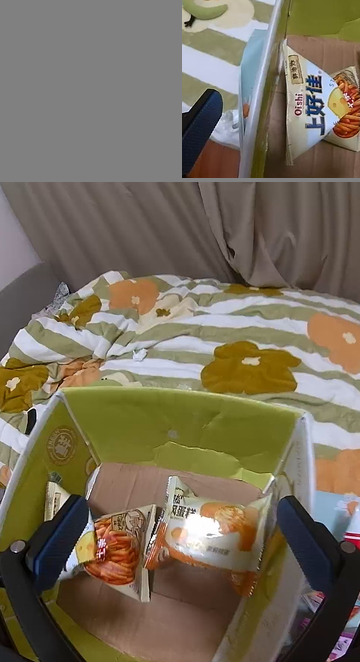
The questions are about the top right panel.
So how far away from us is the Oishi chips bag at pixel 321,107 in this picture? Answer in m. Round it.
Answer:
0.20
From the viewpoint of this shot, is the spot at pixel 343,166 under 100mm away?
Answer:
no
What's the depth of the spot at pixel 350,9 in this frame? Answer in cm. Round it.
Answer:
25
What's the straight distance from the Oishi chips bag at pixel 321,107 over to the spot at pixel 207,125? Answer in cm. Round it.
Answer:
12
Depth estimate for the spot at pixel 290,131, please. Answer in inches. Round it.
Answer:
8
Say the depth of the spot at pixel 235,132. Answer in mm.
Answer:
470
